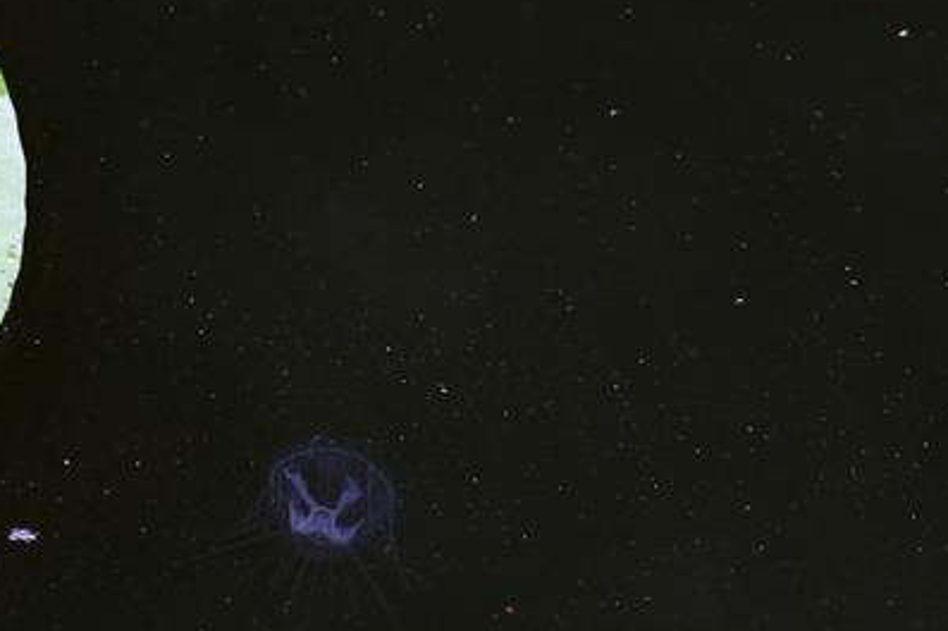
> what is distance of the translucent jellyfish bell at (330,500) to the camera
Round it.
46cm
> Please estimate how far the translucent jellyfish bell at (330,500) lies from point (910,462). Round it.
8cm
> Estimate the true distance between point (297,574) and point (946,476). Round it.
9cm
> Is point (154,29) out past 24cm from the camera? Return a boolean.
True
